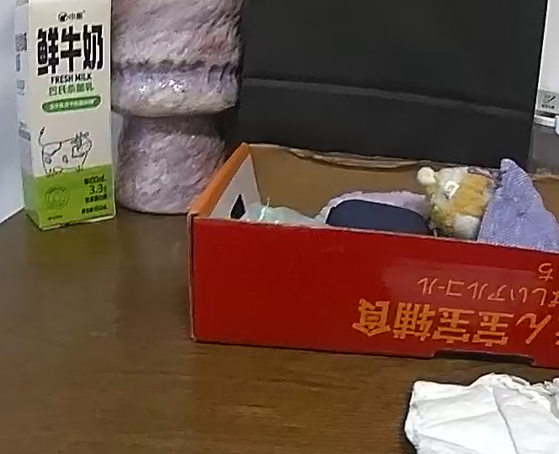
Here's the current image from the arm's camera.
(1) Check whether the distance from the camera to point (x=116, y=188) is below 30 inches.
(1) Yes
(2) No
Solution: 1
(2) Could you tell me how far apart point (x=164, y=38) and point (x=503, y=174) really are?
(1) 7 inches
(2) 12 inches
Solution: 2
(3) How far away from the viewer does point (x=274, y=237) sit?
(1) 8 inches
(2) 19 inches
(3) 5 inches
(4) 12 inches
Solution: 4
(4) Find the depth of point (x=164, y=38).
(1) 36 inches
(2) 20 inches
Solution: 2
